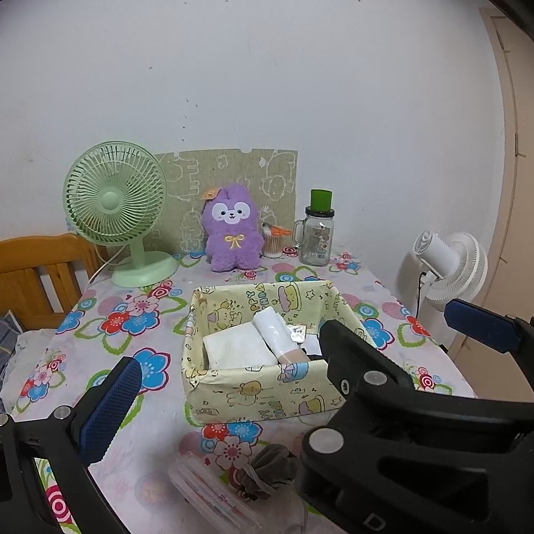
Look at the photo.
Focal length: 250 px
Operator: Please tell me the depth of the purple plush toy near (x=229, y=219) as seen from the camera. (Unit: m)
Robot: 0.574 meters
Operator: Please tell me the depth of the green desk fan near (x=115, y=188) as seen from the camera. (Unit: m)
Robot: 0.390 meters
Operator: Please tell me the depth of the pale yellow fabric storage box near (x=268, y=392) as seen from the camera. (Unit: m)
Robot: 0.223 meters
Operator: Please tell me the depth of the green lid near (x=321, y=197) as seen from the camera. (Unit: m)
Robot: 0.538 meters
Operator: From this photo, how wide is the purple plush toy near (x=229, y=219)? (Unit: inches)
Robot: 4.9 inches
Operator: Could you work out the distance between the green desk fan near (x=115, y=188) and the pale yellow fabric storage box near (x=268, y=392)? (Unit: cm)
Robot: 41.2 centimeters
